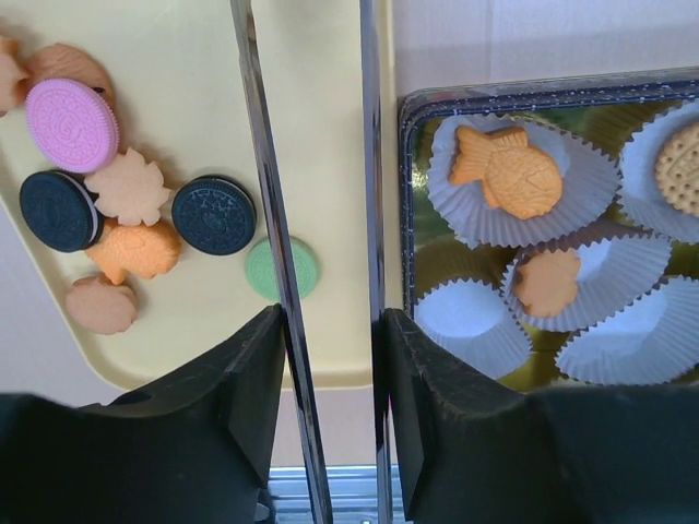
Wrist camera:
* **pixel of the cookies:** (213, 216)
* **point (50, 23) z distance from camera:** 8 inches
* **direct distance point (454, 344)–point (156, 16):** 9 inches
